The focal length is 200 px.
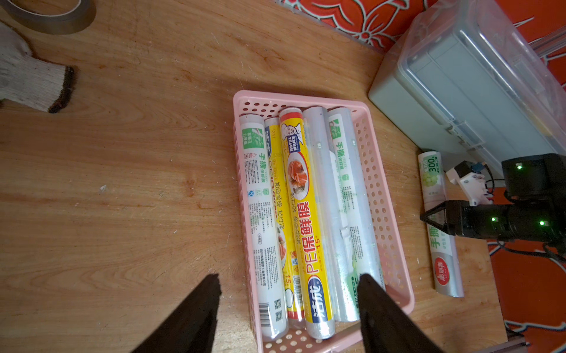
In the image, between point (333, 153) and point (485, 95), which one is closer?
point (333, 153)

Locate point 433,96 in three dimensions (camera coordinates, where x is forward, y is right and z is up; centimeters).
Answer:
(41.5, 31.0, 14.6)

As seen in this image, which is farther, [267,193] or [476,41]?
[476,41]

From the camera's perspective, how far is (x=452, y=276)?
0.426 m

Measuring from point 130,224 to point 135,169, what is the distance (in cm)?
7.2

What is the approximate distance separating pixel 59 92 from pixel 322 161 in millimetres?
371

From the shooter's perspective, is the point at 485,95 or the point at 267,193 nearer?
the point at 267,193

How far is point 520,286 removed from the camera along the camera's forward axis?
1.827 ft

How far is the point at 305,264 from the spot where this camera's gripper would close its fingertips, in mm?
198

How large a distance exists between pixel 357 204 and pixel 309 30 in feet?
1.350

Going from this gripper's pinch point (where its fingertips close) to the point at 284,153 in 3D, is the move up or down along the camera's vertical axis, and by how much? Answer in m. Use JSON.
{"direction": "up", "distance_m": 0.077}

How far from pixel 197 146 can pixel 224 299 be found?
0.732 feet

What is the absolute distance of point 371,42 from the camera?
1.861 ft

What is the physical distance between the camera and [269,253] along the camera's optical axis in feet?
0.924

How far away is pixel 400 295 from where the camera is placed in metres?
0.332

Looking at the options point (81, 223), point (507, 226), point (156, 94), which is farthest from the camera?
point (507, 226)

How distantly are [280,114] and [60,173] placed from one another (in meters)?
0.304

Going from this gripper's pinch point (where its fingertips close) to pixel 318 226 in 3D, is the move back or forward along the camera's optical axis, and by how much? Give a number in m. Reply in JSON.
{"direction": "forward", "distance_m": 0.198}

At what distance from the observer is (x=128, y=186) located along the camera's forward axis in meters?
0.275

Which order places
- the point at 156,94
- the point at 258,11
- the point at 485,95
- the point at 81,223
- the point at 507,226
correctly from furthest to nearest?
1. the point at 258,11
2. the point at 485,95
3. the point at 507,226
4. the point at 156,94
5. the point at 81,223

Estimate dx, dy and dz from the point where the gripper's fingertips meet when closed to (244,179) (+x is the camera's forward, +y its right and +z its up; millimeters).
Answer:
(161, -53, 41)

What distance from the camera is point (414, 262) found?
0.445m

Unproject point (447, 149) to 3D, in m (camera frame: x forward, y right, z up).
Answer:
(0.486, 0.399, 0.051)

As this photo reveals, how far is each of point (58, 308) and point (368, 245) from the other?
40.0 centimetres

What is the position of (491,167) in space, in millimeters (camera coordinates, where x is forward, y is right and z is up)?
(459, 480, 7)

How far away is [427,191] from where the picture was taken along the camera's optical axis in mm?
481

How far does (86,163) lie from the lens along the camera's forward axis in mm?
263
